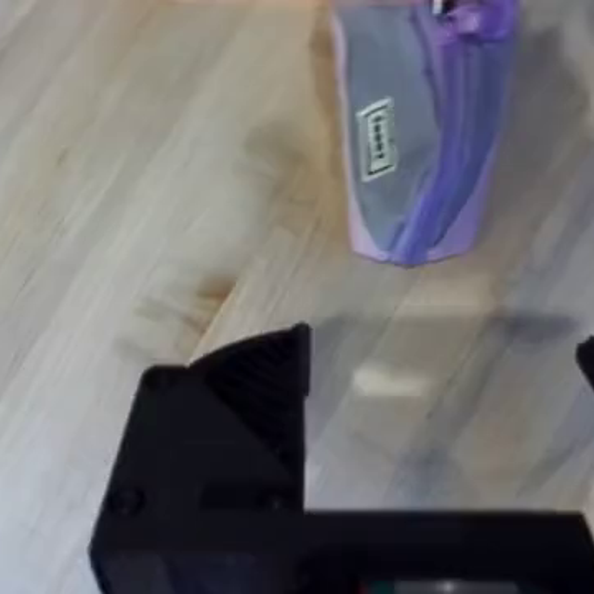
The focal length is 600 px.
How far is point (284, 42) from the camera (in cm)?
38.2
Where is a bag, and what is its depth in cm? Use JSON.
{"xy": [423, 51], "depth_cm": 27.8}
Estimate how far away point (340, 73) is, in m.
0.353
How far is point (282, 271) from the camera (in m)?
0.364
